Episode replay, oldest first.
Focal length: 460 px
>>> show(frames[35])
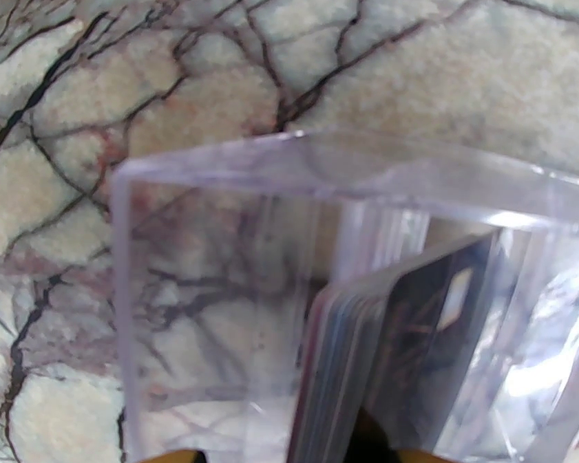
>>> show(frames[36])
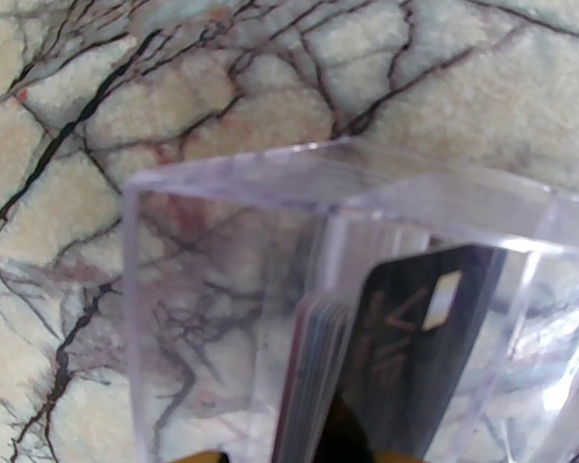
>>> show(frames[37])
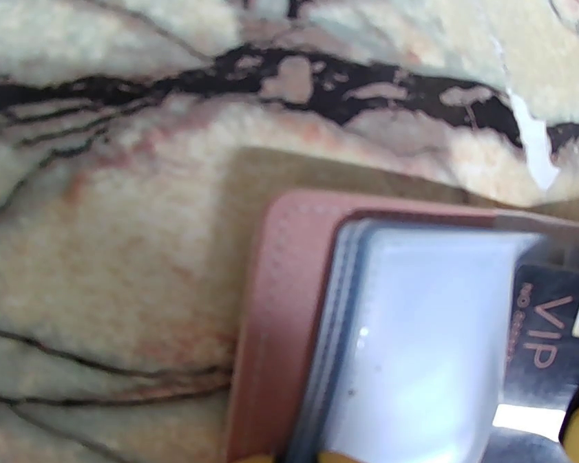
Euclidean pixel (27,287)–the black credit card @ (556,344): 11.9 centimetres.
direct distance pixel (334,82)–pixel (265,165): 2.0 centimetres.
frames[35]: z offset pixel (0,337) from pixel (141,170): 4.4 centimetres.
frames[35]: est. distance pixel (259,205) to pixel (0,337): 14.2 centimetres.
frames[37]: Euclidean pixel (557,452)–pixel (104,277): 12.7 centimetres.
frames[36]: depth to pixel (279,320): 14.5 centimetres.
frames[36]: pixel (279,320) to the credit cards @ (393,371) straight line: 6.7 centimetres.
